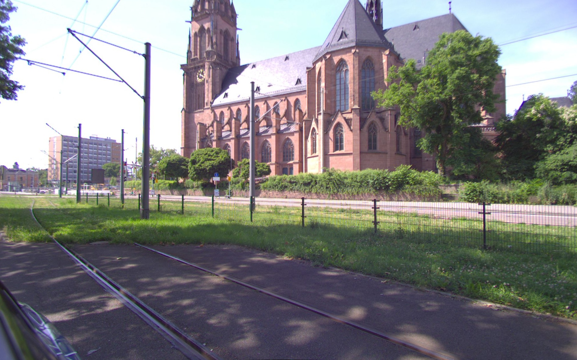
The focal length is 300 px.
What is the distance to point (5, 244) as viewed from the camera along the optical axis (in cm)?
819

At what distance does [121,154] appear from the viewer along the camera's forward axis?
99.3 ft

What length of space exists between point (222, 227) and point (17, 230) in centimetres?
637

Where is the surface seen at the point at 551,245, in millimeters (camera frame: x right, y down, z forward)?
(5927, 1439, 6652)

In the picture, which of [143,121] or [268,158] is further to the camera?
[268,158]

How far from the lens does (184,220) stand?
1273cm

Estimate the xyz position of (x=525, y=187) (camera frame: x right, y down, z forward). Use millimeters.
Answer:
(20212, 697, 25064)

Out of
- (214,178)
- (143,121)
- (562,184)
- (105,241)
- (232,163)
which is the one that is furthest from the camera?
(232,163)

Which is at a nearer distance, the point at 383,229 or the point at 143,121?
the point at 383,229

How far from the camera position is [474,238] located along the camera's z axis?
816 cm

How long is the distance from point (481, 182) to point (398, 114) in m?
15.5

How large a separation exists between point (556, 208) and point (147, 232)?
2644cm

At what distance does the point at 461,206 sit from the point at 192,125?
67.3 m

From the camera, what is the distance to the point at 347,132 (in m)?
40.5

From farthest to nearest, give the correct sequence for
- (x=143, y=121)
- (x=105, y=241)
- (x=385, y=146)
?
(x=385, y=146) > (x=143, y=121) > (x=105, y=241)

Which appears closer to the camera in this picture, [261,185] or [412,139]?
[261,185]

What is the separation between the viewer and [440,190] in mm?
28019

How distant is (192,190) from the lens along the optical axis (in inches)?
2114

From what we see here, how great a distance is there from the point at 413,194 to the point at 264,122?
41.2 metres

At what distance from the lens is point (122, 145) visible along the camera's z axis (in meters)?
30.4

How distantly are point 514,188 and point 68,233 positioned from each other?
1290 inches

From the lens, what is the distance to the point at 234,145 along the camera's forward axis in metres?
62.6

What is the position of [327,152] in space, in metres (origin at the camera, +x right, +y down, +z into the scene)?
(6.05, -3.54, 41.82)
